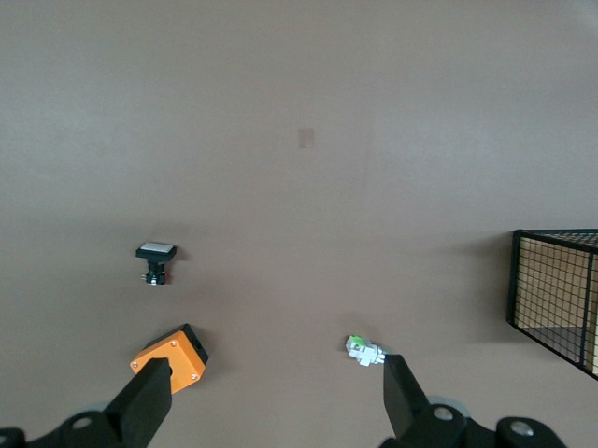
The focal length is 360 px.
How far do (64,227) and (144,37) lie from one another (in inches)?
12.03

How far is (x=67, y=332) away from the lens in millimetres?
569

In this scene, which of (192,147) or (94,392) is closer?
(192,147)

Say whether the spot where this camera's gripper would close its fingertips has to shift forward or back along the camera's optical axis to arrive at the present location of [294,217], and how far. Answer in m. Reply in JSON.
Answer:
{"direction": "forward", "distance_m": 0.394}

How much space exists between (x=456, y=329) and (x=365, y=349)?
0.162 m

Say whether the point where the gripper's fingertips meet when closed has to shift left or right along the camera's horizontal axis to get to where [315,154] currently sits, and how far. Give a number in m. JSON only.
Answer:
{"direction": "right", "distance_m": 0.030}

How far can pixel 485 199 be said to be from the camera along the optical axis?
0.566 metres

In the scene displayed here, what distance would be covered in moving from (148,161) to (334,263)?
32.3 cm

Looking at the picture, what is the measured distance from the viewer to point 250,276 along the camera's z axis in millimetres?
569

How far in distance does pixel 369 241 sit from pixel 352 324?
138mm

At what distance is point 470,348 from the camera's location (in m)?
0.599

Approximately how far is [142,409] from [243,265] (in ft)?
1.457

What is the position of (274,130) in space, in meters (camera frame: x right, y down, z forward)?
(-0.041, -0.146, 0.540)

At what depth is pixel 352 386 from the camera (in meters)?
0.600

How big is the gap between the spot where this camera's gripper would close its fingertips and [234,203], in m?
0.411

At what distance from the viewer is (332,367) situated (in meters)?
0.594

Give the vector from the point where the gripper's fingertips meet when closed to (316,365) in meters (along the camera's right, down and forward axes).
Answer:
(0.034, 0.163, 0.428)

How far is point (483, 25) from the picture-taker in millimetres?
530

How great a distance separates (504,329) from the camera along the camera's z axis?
59.6 centimetres

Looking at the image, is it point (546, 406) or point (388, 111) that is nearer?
point (388, 111)

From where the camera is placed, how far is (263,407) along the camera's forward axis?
0.599 m

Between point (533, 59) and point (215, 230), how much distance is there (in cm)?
54.7

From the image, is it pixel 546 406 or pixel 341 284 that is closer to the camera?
pixel 341 284

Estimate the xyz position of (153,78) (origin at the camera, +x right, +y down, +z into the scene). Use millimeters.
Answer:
(-216, -217, 523)

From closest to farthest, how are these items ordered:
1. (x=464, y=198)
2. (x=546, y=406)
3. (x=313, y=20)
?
1. (x=313, y=20)
2. (x=464, y=198)
3. (x=546, y=406)

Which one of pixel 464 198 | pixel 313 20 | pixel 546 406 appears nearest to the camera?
pixel 313 20

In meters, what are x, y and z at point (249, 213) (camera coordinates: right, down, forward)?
(-0.081, -0.022, 0.555)
